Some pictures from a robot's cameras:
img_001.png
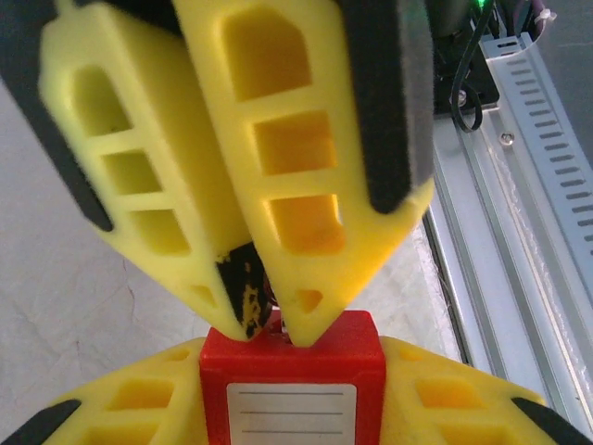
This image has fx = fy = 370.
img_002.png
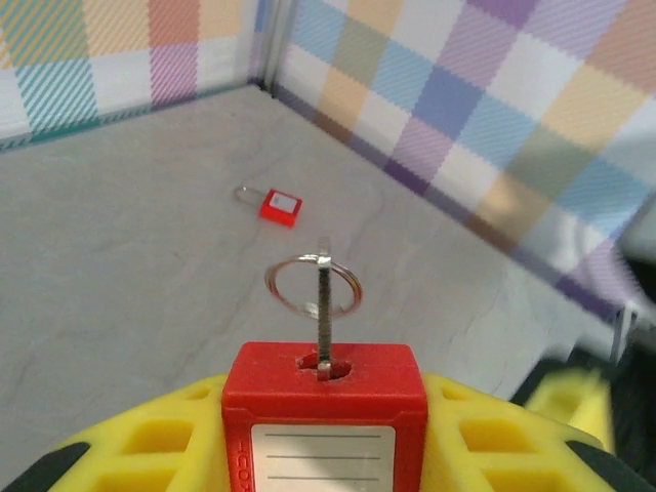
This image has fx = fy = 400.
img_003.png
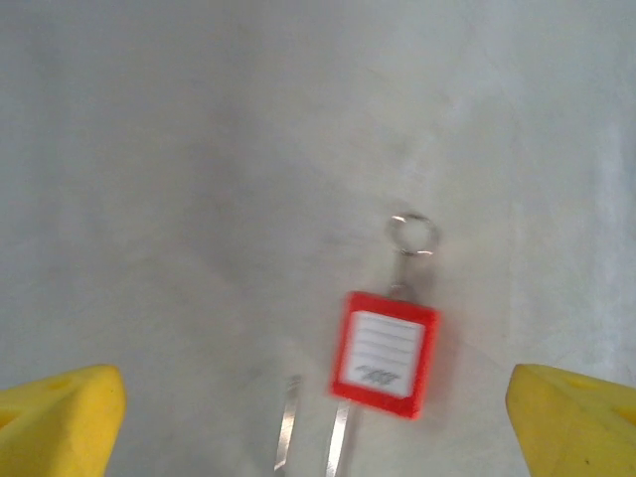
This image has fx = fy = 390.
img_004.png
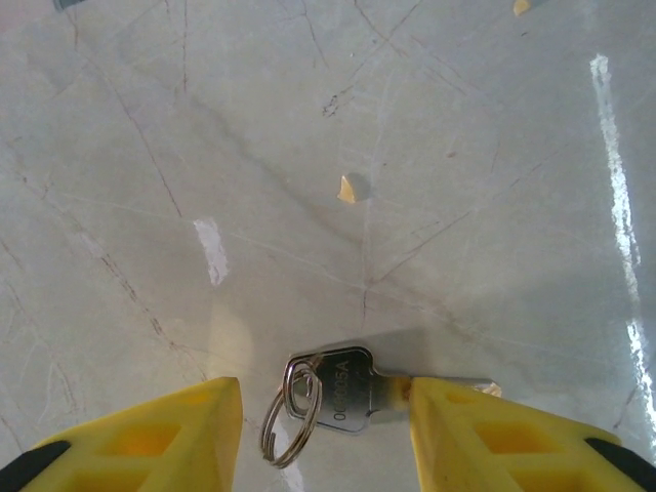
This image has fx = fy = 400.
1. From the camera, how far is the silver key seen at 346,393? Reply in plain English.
0.101 m from the camera.
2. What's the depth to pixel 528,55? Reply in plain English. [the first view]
About 0.322 m from the camera.
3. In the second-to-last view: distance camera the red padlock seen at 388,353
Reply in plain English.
I'd say 0.162 m.
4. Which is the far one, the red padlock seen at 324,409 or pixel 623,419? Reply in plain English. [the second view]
Pixel 623,419 is farther.
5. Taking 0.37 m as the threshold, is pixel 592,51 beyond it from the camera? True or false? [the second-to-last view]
False.
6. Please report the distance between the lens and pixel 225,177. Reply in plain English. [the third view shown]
It's roughly 0.215 m from the lens.
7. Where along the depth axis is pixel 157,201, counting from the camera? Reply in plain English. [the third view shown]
The camera is 0.225 m from pixel 157,201.
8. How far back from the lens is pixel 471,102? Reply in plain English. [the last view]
0.088 m.
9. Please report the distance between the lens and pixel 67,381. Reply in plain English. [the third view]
Its depth is about 0.081 m.
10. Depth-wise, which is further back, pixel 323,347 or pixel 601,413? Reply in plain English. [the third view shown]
That would be pixel 323,347.
